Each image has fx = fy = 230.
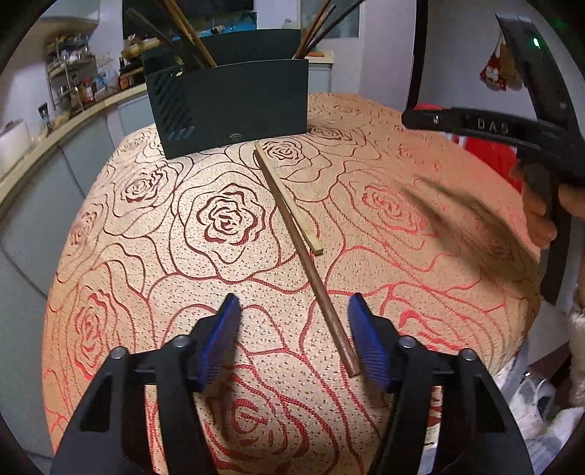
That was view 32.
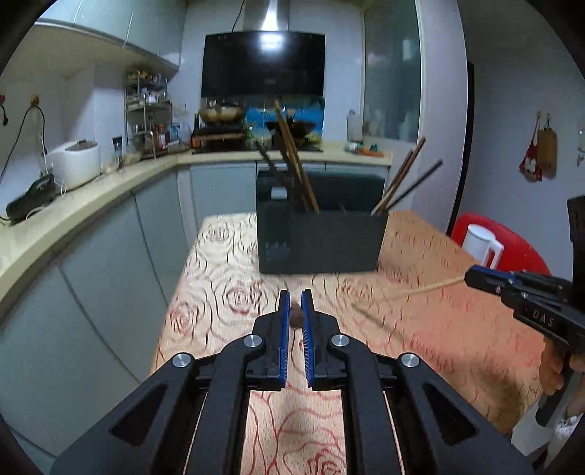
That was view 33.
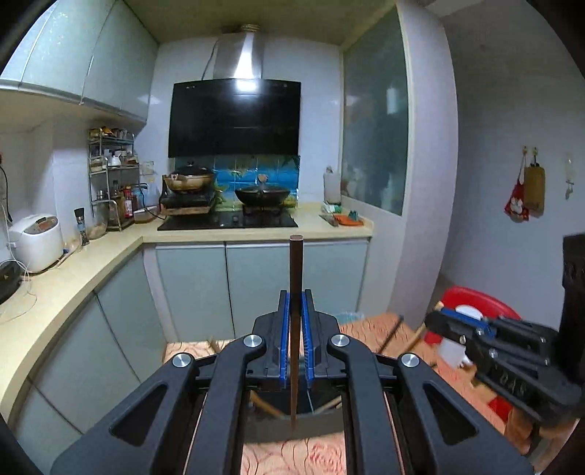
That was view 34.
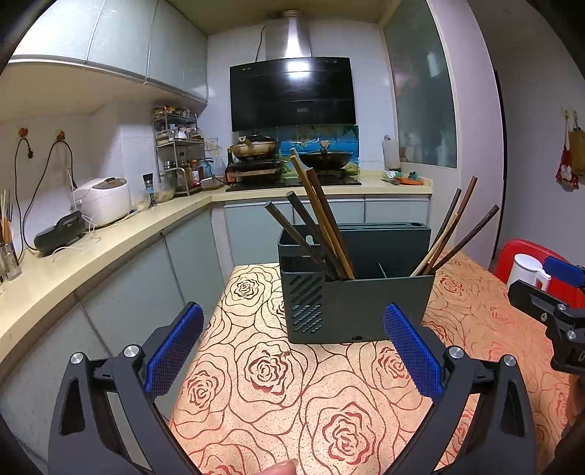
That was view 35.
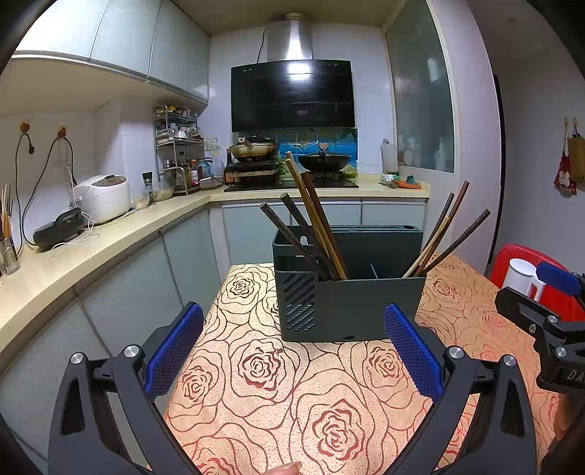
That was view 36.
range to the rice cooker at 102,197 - 27.1in
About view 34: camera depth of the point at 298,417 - 9.3in
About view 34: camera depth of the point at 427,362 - 16.9in
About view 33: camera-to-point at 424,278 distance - 14.8in
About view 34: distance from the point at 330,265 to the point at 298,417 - 38.2in
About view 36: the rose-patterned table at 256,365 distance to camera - 11.1in
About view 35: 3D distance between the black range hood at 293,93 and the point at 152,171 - 40.7in
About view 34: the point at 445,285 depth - 79.0in
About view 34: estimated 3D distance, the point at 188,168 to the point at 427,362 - 52.8in
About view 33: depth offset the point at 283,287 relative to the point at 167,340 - 4.4in
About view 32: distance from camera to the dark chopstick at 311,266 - 5.6in
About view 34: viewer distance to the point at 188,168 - 43.8in
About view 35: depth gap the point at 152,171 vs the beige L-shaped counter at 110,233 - 19.6in
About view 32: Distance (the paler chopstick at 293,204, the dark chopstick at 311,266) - 2.5in
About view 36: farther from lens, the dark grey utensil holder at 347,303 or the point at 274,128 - The point at 274,128
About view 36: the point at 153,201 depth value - 41.5in
